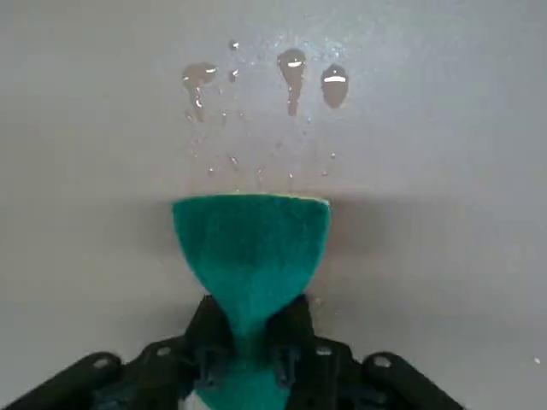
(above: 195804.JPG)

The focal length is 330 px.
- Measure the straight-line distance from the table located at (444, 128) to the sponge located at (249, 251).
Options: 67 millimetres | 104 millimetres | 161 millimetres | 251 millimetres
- 104 millimetres
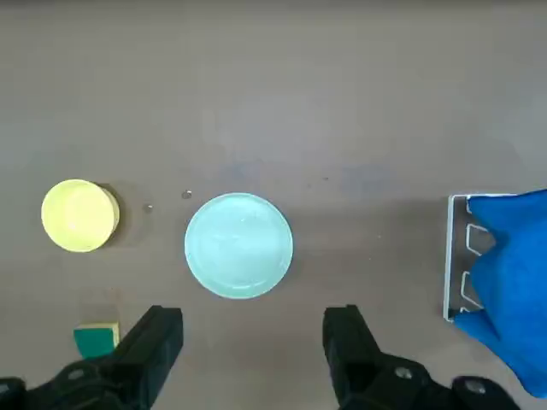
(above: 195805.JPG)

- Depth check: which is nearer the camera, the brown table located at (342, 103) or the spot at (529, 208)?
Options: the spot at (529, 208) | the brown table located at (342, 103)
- the spot at (529, 208)
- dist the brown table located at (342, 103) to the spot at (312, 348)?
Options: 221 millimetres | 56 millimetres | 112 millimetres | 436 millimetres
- 436 millimetres
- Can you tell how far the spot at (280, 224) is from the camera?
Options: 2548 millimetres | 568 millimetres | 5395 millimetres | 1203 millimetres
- 568 millimetres
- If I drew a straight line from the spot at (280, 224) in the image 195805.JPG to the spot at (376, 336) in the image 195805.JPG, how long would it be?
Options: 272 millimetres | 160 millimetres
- 272 millimetres
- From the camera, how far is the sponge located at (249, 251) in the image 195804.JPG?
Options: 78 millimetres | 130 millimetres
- 130 millimetres
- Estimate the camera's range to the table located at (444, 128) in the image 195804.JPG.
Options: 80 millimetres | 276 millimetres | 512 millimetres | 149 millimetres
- 149 millimetres
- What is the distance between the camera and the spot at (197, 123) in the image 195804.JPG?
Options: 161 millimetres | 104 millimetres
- 161 millimetres
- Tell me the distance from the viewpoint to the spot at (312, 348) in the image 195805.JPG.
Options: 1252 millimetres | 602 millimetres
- 602 millimetres
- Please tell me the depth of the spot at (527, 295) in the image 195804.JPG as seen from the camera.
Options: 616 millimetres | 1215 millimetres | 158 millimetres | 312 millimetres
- 158 millimetres
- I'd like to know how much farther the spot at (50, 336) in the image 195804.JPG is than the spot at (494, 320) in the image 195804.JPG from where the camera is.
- 33 millimetres
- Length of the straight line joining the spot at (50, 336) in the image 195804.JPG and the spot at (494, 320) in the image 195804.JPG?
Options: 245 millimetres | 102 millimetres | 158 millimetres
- 245 millimetres
